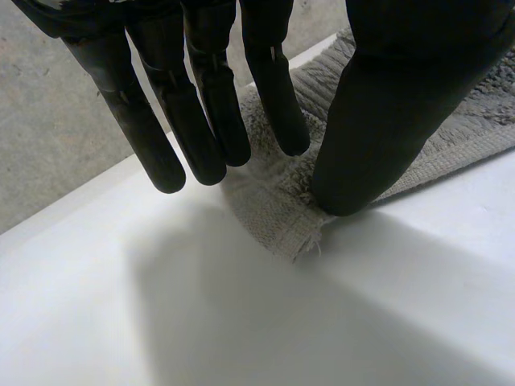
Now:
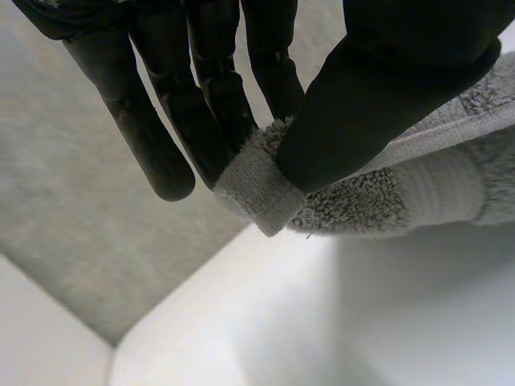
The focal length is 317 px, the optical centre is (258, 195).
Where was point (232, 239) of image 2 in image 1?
[106, 170]
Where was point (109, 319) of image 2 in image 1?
out of view
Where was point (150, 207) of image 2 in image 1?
out of view
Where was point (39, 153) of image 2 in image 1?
out of view
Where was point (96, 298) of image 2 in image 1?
out of view
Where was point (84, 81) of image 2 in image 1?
out of view
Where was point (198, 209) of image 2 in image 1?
[57, 121]
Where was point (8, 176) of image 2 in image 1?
out of view
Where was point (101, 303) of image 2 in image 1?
out of view
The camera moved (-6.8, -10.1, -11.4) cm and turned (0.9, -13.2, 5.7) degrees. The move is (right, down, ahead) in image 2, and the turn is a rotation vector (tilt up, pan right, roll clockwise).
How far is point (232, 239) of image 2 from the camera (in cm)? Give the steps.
Same point in image 1: (106, 170)
Lens distortion: small
Without the rotation = (106, 170) rotated by (-0.9, 13.2, -5.7) degrees = (187, 187)
Shift in y = 187 - 239 = -52 px
Pixels from centre = 187 - 195 = -8 px
Depth = (focal length * move down - pixels from centre * move ahead) / shift = (317 * (-10.1) - (-8) * (-11.4)) / (-52) = (-3201.7 - 91.2) / (-52) = -3292.9 / (-52) = 63.3 cm
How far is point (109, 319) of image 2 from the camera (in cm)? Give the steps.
Same point in image 1: out of view, so can't triangulate
Depth by eye ≈ 58.6 cm
